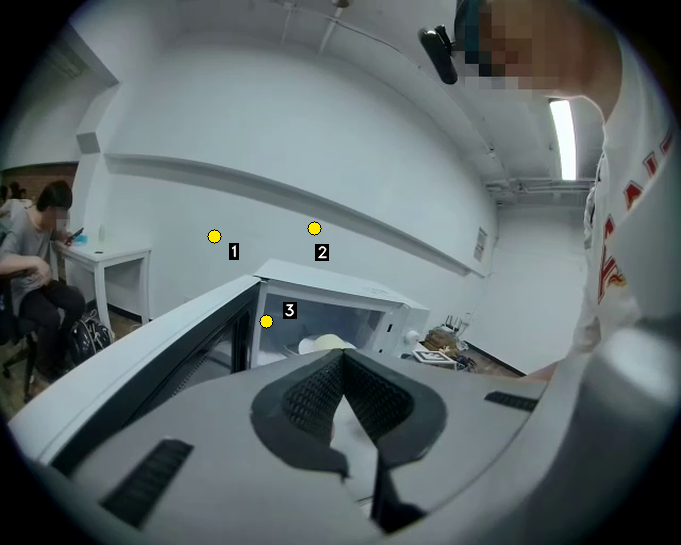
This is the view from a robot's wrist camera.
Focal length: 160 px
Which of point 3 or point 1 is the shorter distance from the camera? Point 3.
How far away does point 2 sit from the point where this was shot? 138.5 cm.
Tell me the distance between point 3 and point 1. 105.4 cm.
